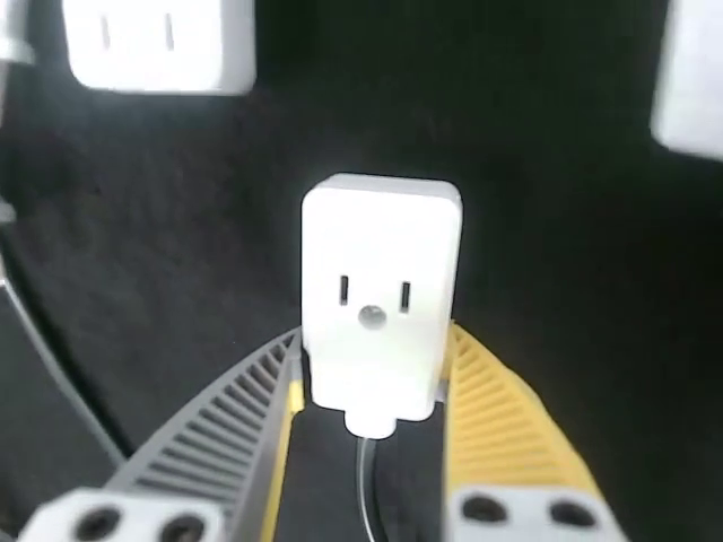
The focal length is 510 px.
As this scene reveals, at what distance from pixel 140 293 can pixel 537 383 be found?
4.12 inches

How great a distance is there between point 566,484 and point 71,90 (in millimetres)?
127

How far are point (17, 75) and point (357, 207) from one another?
86 mm

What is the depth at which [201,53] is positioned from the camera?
0.310 feet

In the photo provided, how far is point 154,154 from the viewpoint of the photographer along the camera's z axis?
0.395 ft

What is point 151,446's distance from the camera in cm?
8.6

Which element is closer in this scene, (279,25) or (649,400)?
(279,25)

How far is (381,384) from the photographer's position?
113 millimetres

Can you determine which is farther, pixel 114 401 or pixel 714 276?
pixel 114 401

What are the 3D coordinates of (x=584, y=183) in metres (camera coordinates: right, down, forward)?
(0.052, -0.018, 0.113)

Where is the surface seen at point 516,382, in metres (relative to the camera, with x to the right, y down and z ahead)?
(0.034, 0.024, 0.105)

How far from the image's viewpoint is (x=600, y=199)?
11.4cm

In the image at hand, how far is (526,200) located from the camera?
4.56 inches

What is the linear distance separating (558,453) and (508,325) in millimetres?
44

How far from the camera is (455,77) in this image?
0.11m

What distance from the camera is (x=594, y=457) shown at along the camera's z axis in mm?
138

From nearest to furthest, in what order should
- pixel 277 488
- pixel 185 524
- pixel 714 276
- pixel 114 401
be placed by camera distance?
pixel 185 524
pixel 277 488
pixel 714 276
pixel 114 401

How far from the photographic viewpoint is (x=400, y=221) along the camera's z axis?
0.321ft

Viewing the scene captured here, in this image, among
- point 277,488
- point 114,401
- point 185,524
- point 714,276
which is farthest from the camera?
point 114,401

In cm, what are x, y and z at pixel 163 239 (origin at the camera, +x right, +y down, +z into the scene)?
(-4.6, -0.6, 12.8)

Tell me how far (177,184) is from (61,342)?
2.30 inches

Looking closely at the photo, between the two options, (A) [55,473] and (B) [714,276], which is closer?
(B) [714,276]
